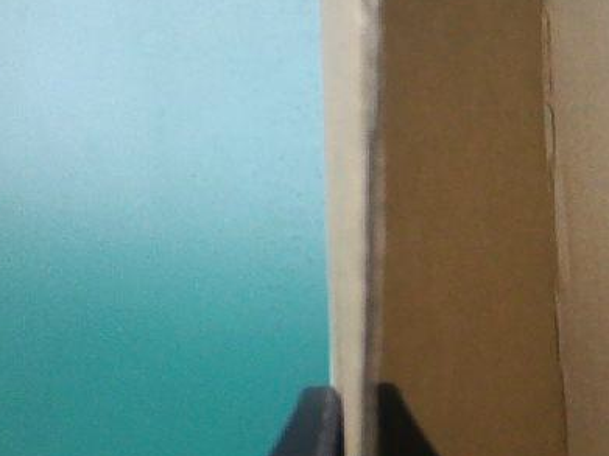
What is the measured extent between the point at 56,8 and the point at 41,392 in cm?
24.2

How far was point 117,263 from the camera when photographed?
18.15 inches

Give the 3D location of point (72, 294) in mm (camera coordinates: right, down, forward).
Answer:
(-142, 41, 483)

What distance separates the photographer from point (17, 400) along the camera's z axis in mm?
515

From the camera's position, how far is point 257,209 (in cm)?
40.3

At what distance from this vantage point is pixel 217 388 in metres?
0.42

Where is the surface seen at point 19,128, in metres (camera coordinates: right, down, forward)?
(-0.183, -0.064, 0.511)

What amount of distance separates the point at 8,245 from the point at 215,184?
17.8 cm

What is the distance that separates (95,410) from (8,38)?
247 millimetres

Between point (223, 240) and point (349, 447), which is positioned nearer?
point (349, 447)

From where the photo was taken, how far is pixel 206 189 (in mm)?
422

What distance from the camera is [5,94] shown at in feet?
1.70

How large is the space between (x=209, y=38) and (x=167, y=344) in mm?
171

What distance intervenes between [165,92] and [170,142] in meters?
0.03

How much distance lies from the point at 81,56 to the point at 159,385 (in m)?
0.20

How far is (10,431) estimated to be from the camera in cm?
51.9

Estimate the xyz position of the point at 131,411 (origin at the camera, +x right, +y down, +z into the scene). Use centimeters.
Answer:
(-10.0, 10.7, 45.4)

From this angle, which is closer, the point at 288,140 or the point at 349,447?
the point at 349,447

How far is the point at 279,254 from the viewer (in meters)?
0.39

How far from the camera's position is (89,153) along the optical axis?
475mm
